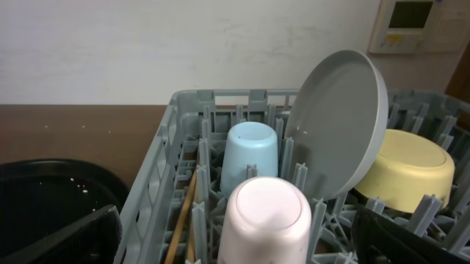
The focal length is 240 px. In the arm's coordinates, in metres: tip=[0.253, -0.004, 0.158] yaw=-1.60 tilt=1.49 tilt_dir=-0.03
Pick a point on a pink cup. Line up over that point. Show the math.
Pink cup: at (266, 213)
Spot straight below the gripper: below the picture
Offset right in the picture ≈ 0.021 m
Offset up in the picture ≈ 0.040 m
Picture right, in the arm's axes = (cos(yaw), sin(yaw)) = (cos(-1.60), sin(-1.60)) = (-0.029, -1.000)
Picture up, in the arm's axes = (-sin(yaw), cos(yaw)) = (1.000, -0.029)
Move = offset right * picture right + offset up * picture up = 0.021 * (-0.029, -1.000) + 0.040 * (1.000, -0.029) = (0.039, -0.022) m
New position = tip + move = (0.253, -0.004) + (0.039, -0.022) = (0.292, -0.026) m
Length of the move = sqrt(0.039^2 + (-0.022)^2) = 0.045 m
Lined up before the move (within 0.02 m)? 0.045 >= 0.02, so no
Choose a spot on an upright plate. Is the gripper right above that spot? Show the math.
Upright plate: at (341, 121)
Spot straight below the gripper: below the picture
Offset right in the picture ≈ 0.130 m
Offset up in the picture ≈ 0.188 m
Picture right, in the arm's axes = (cos(yaw), sin(yaw)) = (cos(-1.60), sin(-1.60)) = (-0.029, -1.000)
Picture up, in the arm's axes = (-sin(yaw), cos(yaw)) = (1.000, -0.029)
Move = offset right * picture right + offset up * picture up = 0.130 * (-0.029, -1.000) + 0.188 * (1.000, -0.029) = (0.184, -0.135) m
New position = tip + move = (0.253, -0.004) + (0.184, -0.135) = (0.437, -0.139) m
Length of the move = sqrt(0.184^2 + (-0.135)^2) = 0.228 m
Lined up (within 0.02 m)? 0.228 >= 0.02, so no
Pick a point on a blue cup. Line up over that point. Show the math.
Blue cup: at (250, 150)
Spot straight below the gripper: below the picture
Offset right in the picture ≈ 0.018 m
Offset up in the picture ≈ 0.155 m
Picture right, in the arm's axes = (cos(yaw), sin(yaw)) = (cos(-1.60), sin(-1.60)) = (-0.029, -1.000)
Picture up, in the arm's axes = (-sin(yaw), cos(yaw)) = (1.000, -0.029)
Move = offset right * picture right + offset up * picture up = 0.018 * (-0.029, -1.000) + 0.155 * (1.000, -0.029) = (0.154, -0.022) m
New position = tip + move = (0.253, -0.004) + (0.154, -0.022) = (0.407, -0.026) m
Length of the move = sqrt(0.154^2 + (-0.022)^2) = 0.156 m
Lined up before the move (within 0.02 m)? 0.156 >= 0.02, so no
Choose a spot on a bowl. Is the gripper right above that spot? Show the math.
Bowl: at (404, 169)
Spot straight below the gripper: below the picture
Offset right in the picture ≈ 0.202 m
Offset up in the picture ≈ 0.156 m
Picture right, in the arm's axes = (cos(yaw), sin(yaw)) = (cos(-1.60), sin(-1.60)) = (-0.029, -1.000)
Picture up, in the arm's axes = (-sin(yaw), cos(yaw)) = (1.000, -0.029)
Move = offset right * picture right + offset up * picture up = 0.202 * (-0.029, -1.000) + 0.156 * (1.000, -0.029) = (0.150, -0.207) m
New position = tip + move = (0.253, -0.004) + (0.150, -0.207) = (0.403, -0.211) m
Length of the move = sqrt(0.150^2 + (-0.207)^2) = 0.256 m
Lined up (within 0.02 m)? 0.256 >= 0.02, so no
